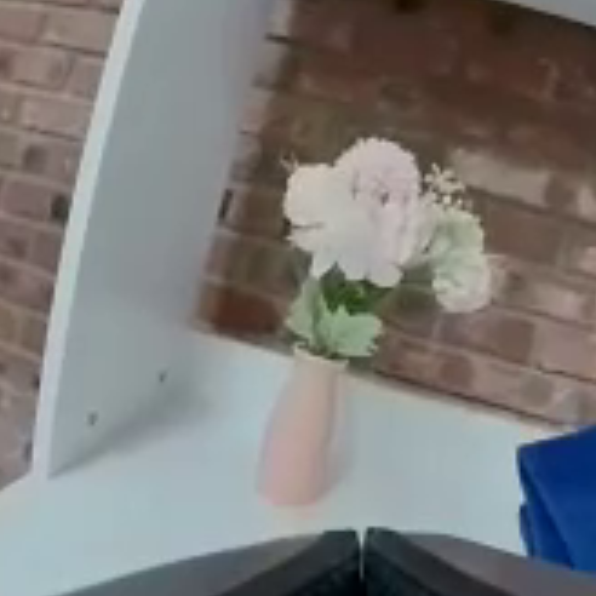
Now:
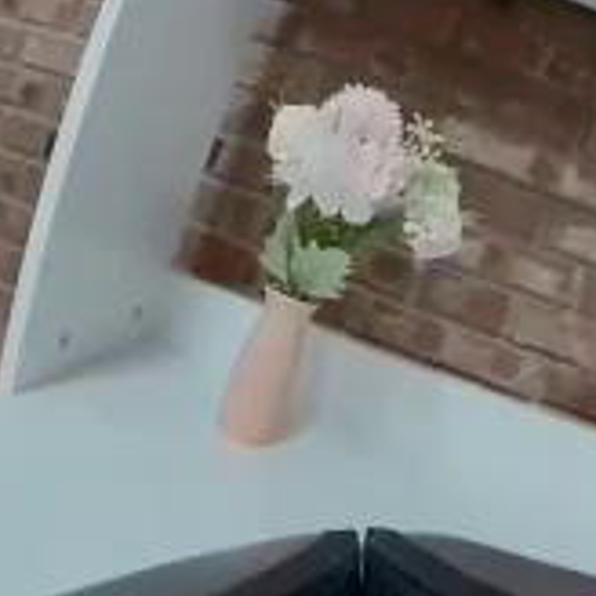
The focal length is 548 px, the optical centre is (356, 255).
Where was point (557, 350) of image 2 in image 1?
[587, 373]
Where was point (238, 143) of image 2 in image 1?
[247, 192]
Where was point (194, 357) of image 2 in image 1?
[224, 417]
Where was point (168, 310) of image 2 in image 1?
[193, 369]
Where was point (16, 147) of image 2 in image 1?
[22, 212]
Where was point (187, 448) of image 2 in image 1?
[228, 517]
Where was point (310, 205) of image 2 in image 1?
[336, 271]
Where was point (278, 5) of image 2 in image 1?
[276, 48]
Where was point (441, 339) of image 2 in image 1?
[471, 373]
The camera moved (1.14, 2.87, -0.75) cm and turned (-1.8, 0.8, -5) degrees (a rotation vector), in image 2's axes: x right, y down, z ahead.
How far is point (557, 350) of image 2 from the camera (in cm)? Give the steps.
In image 1: (587, 373)
Lens distortion: too large to triangulate
Depth by eye ≈ 63.1 cm
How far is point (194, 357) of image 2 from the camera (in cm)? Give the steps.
In image 1: (224, 417)
Lens distortion: small
With the camera's turn undone = (224, 417) rotated by (1.8, -0.8, 5) degrees = (204, 387)
Shift in y = 387 - 357 = 30 px
Pixels from centre = 387 - 255 = 132 px
Depth = (focal length × move down - pixels from centre × move ahead) / shift = (548 × 2.87 - 132 × (-0.75)) / 30 = (1572.76 - (-99)) / 30 = 1671.76 / 30 = 55.7 cm
